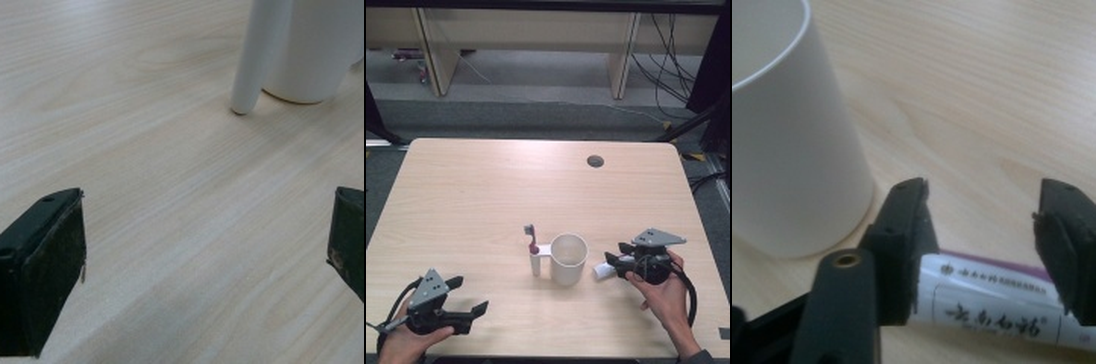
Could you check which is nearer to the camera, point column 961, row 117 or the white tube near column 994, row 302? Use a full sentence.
Of the white tube near column 994, row 302 and point column 961, row 117, the one nearer the lens is the white tube near column 994, row 302.
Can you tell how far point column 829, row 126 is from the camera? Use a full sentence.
From where the picture was taken, point column 829, row 126 is about 12.9 centimetres away.
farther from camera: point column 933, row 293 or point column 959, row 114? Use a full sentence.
In terms of distance to the camera, between point column 933, row 293 and point column 959, row 114 the larger belongs to point column 959, row 114.
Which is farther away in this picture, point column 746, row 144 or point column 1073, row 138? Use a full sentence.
Between point column 746, row 144 and point column 1073, row 138, the more distant from the lens is point column 1073, row 138.
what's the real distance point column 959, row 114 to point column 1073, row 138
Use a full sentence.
The actual distance between point column 959, row 114 and point column 1073, row 138 is close to 7.2 centimetres.
